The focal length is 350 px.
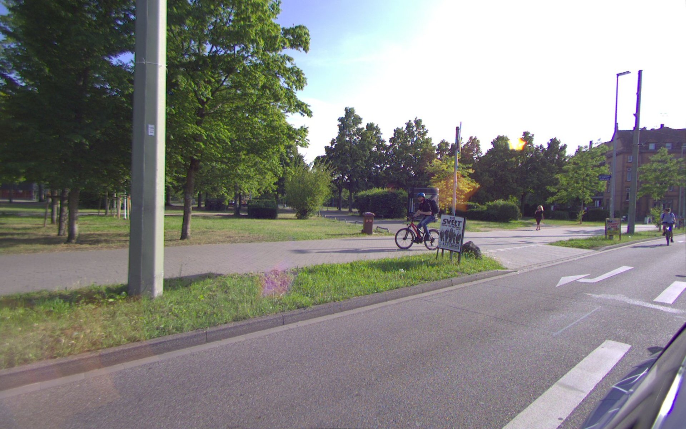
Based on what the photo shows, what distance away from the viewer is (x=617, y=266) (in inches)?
390

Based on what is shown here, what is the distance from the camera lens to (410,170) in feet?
162

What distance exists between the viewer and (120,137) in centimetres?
1767

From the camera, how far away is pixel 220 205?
3990 cm

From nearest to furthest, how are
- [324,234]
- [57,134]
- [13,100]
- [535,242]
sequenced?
1. [13,100]
2. [57,134]
3. [324,234]
4. [535,242]

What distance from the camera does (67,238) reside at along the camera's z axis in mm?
9408

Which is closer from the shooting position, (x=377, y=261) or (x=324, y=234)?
(x=377, y=261)

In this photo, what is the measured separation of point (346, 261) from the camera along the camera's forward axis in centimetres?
824

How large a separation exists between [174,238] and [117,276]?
558 cm

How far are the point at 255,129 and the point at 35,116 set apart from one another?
5.59 meters

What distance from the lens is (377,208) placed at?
32.7 metres

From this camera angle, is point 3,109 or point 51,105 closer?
point 51,105

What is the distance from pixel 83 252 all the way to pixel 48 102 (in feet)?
11.4

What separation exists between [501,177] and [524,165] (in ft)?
29.5

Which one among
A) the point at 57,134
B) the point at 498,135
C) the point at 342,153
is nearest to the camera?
the point at 57,134

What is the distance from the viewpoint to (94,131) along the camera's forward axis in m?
9.27

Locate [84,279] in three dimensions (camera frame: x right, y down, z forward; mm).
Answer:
(-4016, 1047, 5616)

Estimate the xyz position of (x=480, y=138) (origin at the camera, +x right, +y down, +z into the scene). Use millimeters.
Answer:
(21685, -10547, 54042)

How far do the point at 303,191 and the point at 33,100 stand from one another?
20.4 meters

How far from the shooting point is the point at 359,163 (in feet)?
163

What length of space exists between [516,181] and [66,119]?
54.2 m

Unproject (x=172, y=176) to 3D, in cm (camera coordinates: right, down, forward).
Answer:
(-649, -129, 1383)

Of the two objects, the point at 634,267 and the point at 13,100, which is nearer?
the point at 13,100
